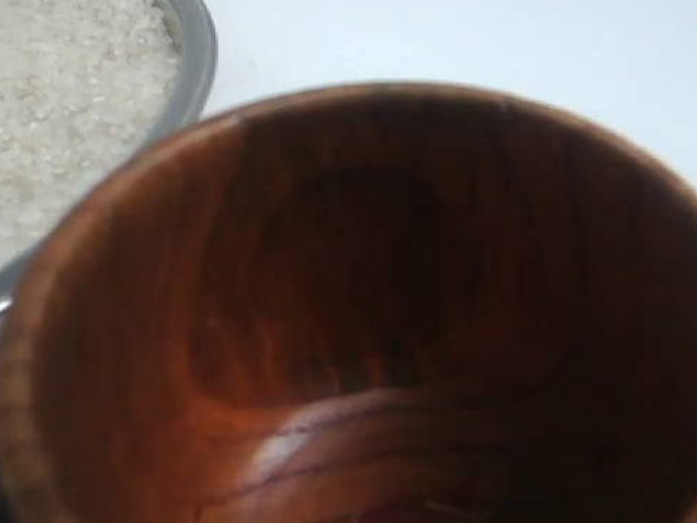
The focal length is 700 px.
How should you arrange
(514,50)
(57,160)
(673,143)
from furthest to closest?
(514,50), (673,143), (57,160)

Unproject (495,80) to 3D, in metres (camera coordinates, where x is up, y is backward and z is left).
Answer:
(0.062, -0.234, -0.050)

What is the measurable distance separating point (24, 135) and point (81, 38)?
1.70 inches

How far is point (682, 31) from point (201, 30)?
17.5 centimetres

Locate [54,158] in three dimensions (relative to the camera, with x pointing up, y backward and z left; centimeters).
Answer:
(2.5, -16.9, 6.9)

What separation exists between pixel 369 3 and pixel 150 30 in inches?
4.16

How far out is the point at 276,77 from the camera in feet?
0.794

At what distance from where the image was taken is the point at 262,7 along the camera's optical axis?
0.280m

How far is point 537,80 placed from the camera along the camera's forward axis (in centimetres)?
23.3

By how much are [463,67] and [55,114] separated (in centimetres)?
13.3

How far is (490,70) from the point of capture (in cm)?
23.8

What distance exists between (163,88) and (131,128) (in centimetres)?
1.6

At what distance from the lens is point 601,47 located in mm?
246

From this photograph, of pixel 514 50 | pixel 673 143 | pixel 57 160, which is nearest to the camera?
pixel 57 160

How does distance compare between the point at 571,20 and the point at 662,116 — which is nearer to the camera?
the point at 662,116

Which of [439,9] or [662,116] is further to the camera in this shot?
[439,9]

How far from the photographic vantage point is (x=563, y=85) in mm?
229

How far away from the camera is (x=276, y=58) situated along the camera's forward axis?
0.251 metres

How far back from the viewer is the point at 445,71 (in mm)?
239

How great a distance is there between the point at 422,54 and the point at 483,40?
2.5cm

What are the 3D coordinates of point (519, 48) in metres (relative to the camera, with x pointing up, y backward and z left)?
(0.077, -0.248, -0.062)

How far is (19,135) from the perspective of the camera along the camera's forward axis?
176 mm
